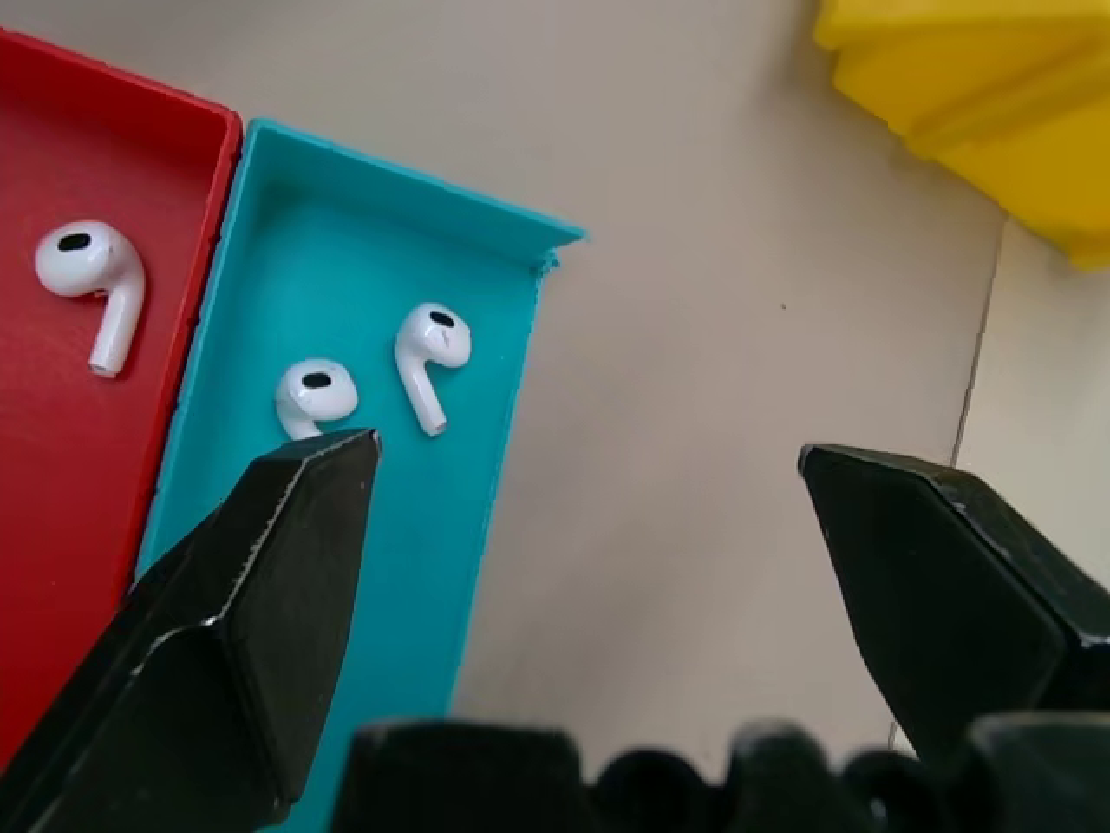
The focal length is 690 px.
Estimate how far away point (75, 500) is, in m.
0.15
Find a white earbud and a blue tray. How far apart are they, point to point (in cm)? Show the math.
White earbud: at (318, 386), depth ≈ 16.2 cm
Blue tray: at (340, 238), depth ≈ 16.9 cm
Difference in the image plane ≈ 3.7 cm
Depth difference = 16.9 - 16.2 = 0.7 cm
Straight-line distance = sqrt(difference in the image plane^2 + depth difference^2) = sqrt(3.7^2 + 0.7^2) = 3.8 cm
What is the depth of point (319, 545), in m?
0.08
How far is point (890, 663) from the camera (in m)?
0.08
